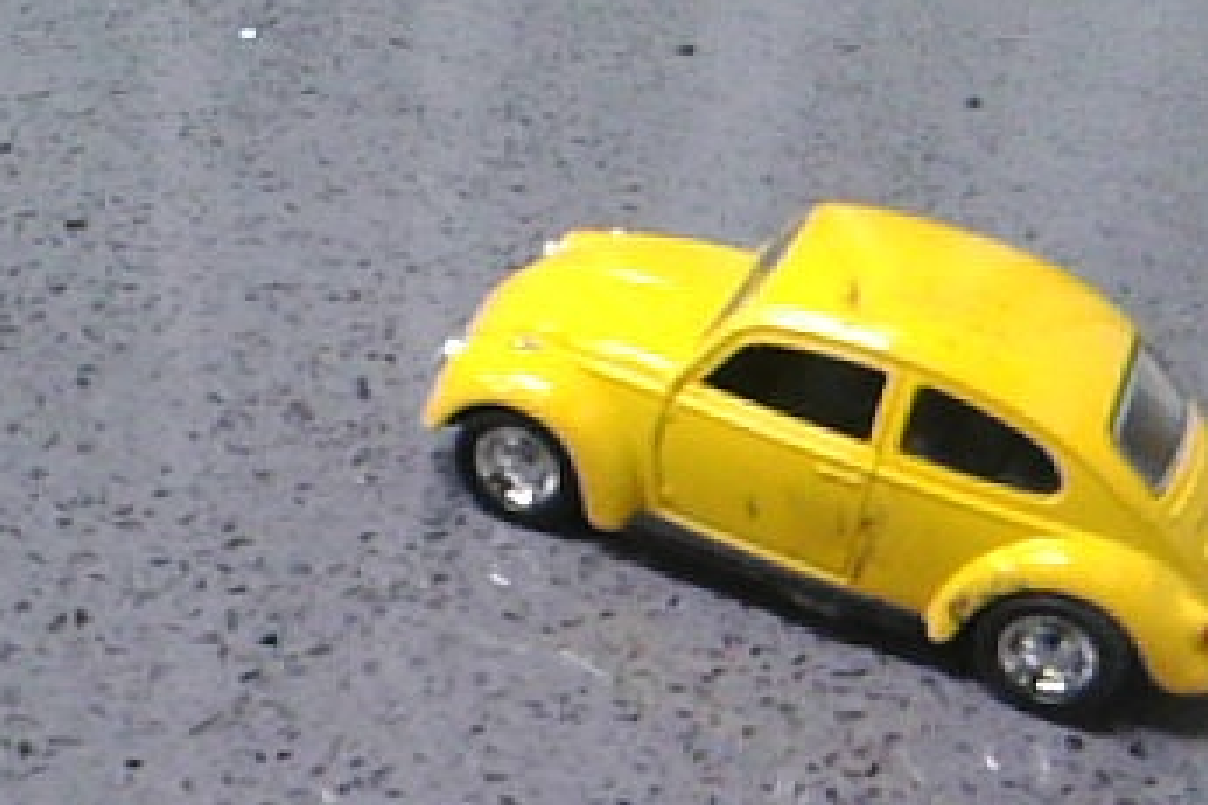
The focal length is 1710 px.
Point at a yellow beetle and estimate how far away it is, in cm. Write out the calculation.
Pixel: (877, 456)
Edge pixels: (829, 593), (963, 228)
Apparent size = √((963 - 829)² + (593 - 228)²) = 389 px
True size ≈ 4.8 cm
Depth = focal length · true size / apparent size = 1710 · 4.8 / 389 = 21.1 cm
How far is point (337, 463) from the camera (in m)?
0.225
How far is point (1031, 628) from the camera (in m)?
0.200
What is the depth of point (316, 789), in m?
0.179
